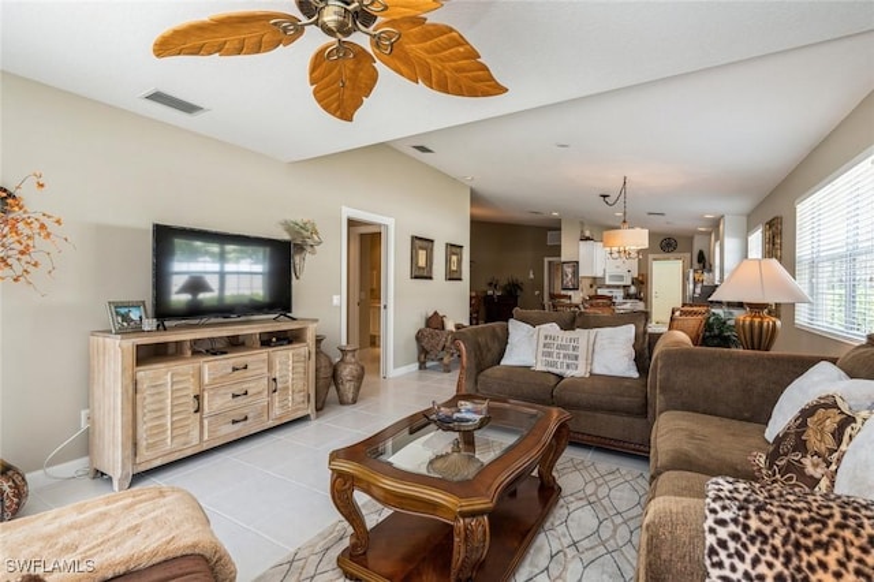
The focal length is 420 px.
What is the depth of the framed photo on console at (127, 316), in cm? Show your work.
Endpoints: (109, 316), (146, 316)
Physical size ≈ 24.7 cm
Size in pixels = 146 - 109 = 37 px
Depth = focal length * physical size / size in pixels = 420 * 24.7 / 37 = 280.4 cm
